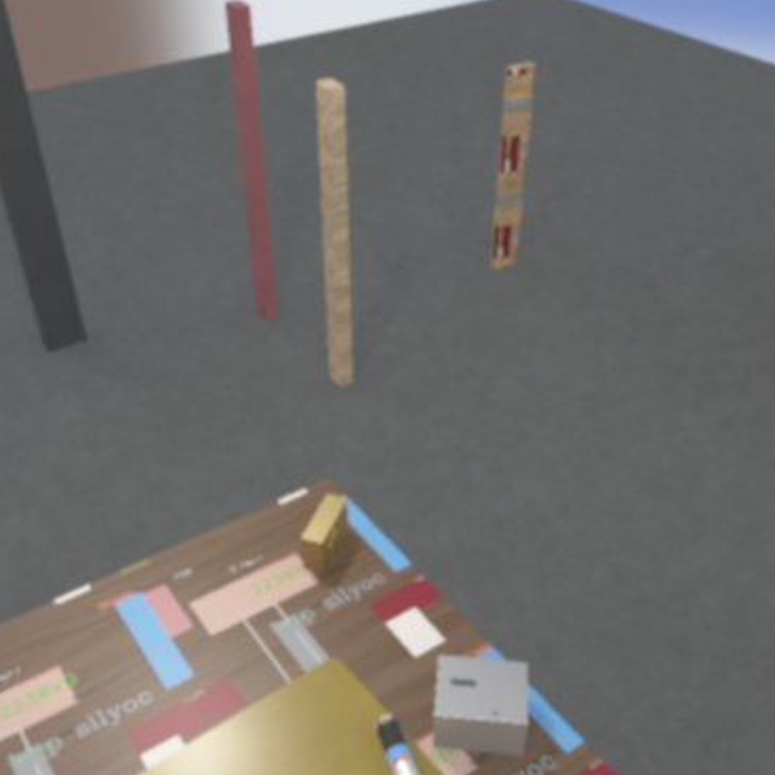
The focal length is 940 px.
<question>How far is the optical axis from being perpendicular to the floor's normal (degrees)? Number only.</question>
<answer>36</answer>
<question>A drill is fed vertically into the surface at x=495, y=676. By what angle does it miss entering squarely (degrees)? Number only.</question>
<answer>0</answer>
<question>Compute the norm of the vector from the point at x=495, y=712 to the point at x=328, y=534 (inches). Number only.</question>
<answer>11.0</answer>
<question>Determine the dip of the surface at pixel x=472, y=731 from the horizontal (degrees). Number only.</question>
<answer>90</answer>
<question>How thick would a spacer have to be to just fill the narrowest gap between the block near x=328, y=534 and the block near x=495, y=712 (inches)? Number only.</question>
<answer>7.5</answer>
